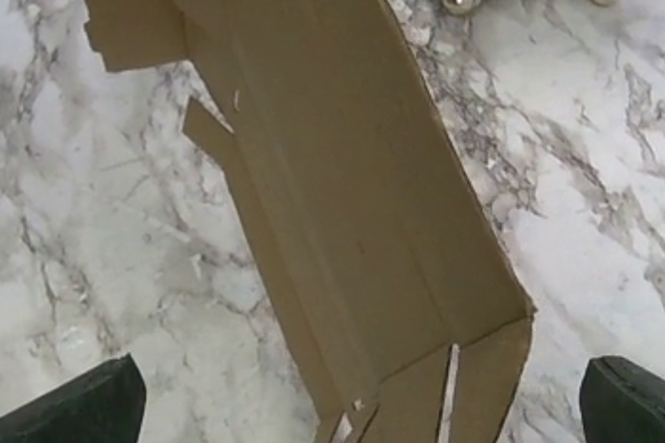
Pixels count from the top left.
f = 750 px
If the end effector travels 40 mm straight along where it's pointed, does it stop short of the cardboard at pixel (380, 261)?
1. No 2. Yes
2
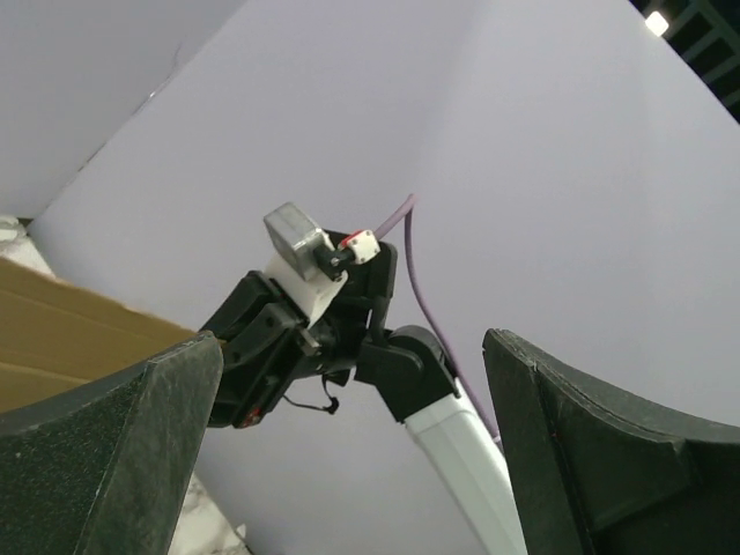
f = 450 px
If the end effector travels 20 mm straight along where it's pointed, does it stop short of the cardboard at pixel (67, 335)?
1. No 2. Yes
2
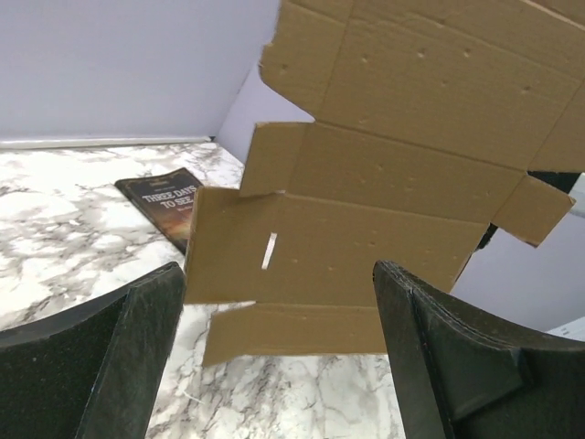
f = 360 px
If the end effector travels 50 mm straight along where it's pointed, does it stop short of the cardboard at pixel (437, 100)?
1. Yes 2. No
1
